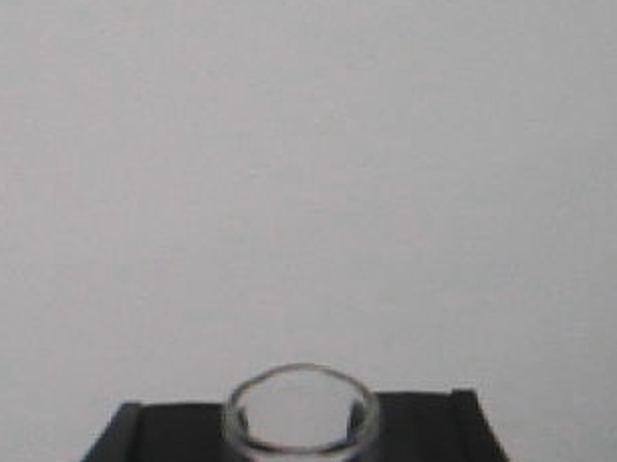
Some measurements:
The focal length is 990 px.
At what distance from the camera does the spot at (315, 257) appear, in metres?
0.720
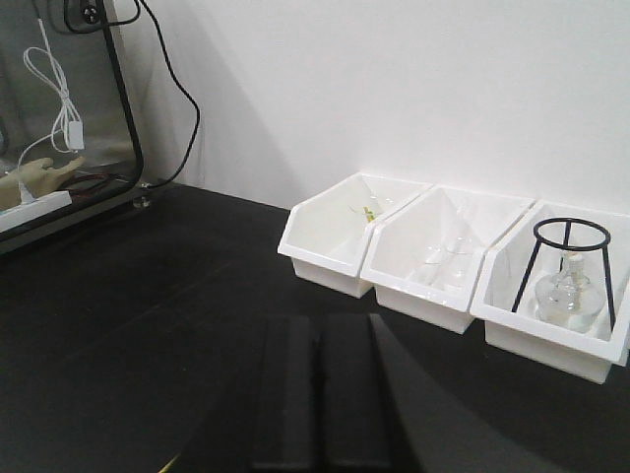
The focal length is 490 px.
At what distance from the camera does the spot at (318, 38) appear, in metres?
0.832
